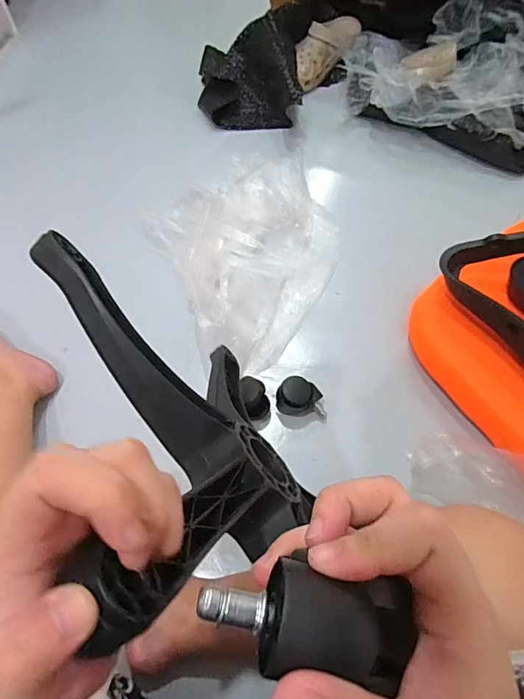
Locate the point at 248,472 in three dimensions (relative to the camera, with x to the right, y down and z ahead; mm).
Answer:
(-11, 98, 346)

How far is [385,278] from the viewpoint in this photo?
0.772 meters

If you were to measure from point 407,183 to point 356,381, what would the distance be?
0.514 meters

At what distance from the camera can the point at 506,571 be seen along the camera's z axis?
37.7 centimetres

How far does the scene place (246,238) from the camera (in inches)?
31.41

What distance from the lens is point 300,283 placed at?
0.776 meters

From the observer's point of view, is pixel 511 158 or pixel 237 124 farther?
pixel 237 124

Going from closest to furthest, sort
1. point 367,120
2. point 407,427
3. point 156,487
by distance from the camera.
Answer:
point 156,487, point 407,427, point 367,120

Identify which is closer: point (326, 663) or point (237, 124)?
point (326, 663)

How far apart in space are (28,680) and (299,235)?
30.76 inches

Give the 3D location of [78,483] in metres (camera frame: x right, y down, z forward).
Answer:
(-0.054, 0.040, 0.129)

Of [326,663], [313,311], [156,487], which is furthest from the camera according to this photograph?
[313,311]

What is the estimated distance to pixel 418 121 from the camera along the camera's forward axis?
0.895 meters

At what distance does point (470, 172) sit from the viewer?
94.5cm

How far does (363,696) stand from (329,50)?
4.012 ft

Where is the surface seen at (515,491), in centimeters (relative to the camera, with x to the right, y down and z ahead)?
(32.2, 18.1, 56.2)

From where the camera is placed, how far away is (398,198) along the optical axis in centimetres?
97.4

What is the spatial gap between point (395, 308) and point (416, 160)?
16.41 inches

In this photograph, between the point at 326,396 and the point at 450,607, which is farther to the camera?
the point at 326,396

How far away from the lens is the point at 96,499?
0.128m

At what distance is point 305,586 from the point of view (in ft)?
0.439

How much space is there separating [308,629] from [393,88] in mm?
1013

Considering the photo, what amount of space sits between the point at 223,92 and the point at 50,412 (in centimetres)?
79.3
